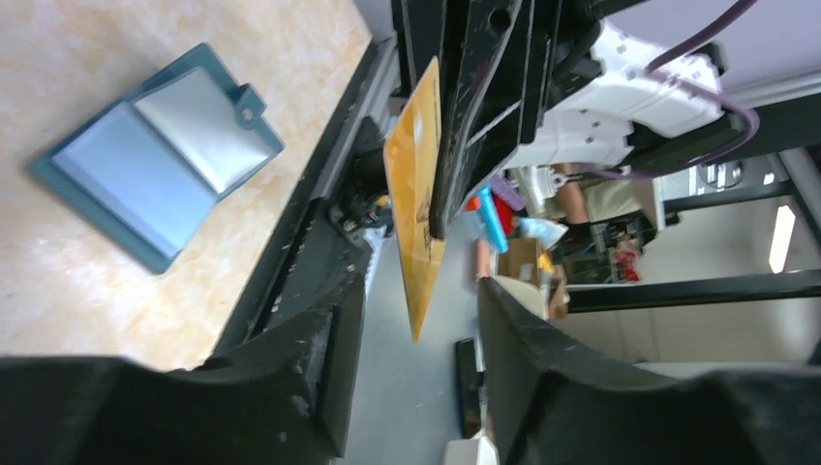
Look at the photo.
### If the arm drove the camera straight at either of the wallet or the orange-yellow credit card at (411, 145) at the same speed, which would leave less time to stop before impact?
the orange-yellow credit card

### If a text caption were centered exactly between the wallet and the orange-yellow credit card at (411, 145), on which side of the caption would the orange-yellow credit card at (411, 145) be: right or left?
right

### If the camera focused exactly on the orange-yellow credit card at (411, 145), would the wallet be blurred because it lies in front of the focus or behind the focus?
behind the focus

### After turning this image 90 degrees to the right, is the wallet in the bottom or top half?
top

